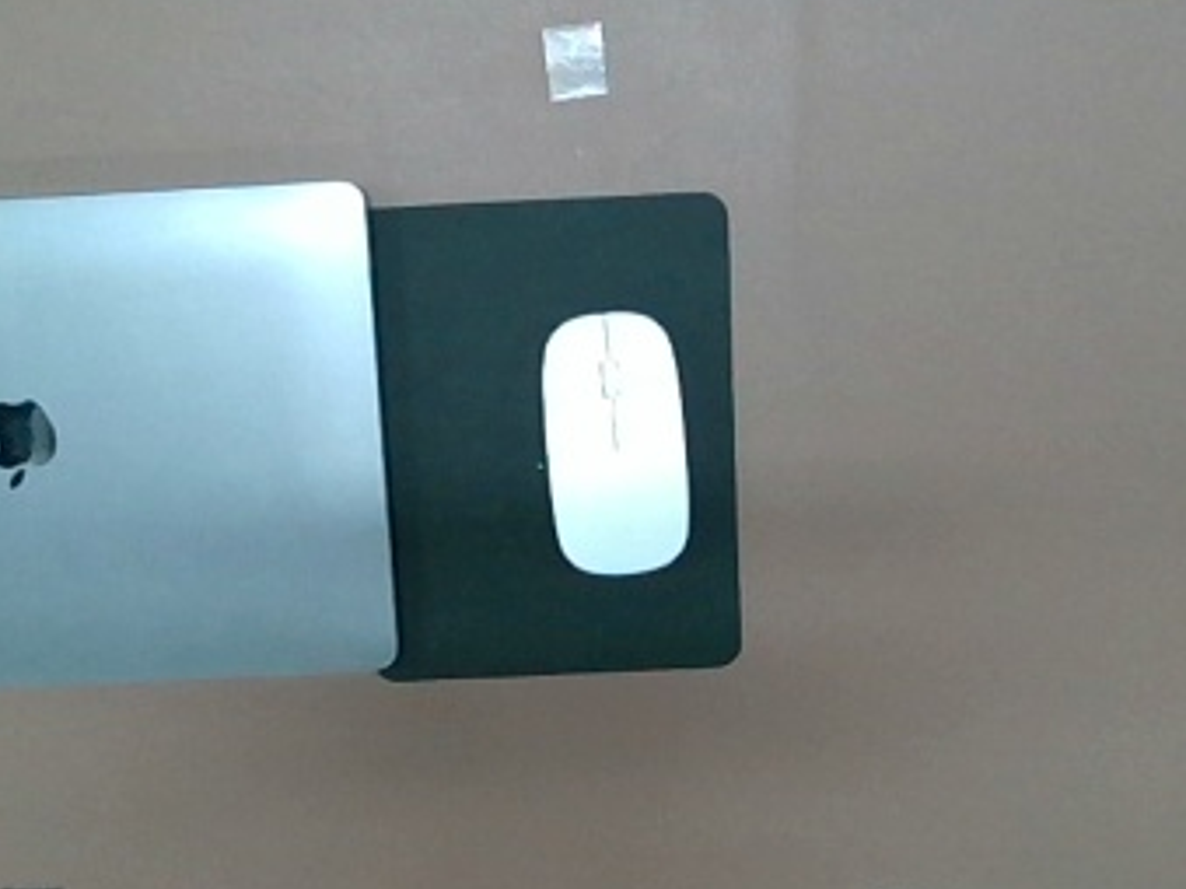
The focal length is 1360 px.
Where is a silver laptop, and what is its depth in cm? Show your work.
Location: (5, 442)
Edges: (10, 200), (37, 685)
Span in the image = √((37 - 10)² + (685 - 200)²) = 486 px
True span ≈ 21.1 cm
Distance from the camera = focal length · true span / span in the image = 1360 · 21.1 / 486 = 59.0 cm
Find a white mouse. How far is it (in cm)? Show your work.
Location: (610, 365)
Edges: (604, 313), (626, 574)
Span in the image = √((626 - 604)² + (574 - 313)²) = 262 px
True span ≈ 11.4 cm
Distance from the camera = focal length · true span / span in the image = 1360 · 11.4 / 262 = 59.2 cm
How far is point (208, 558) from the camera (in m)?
0.58
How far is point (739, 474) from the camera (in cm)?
58.8
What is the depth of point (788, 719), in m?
0.60
